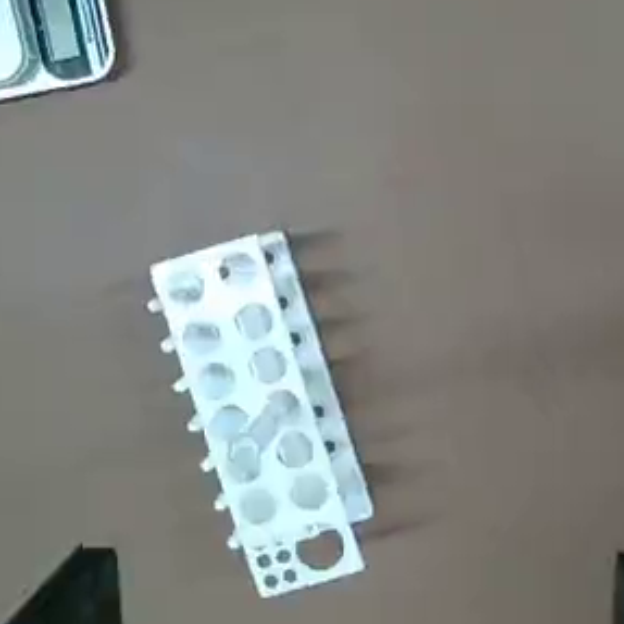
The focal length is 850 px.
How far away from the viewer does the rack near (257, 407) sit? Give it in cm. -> 52.5 cm
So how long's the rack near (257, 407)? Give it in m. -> 0.226 m
